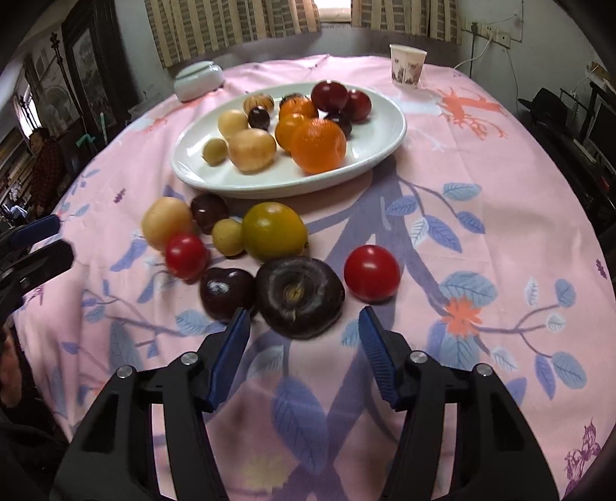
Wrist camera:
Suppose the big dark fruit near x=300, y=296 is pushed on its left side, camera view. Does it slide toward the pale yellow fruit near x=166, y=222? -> no
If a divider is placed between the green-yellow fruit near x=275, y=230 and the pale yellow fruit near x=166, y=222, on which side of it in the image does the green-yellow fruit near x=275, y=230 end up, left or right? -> right
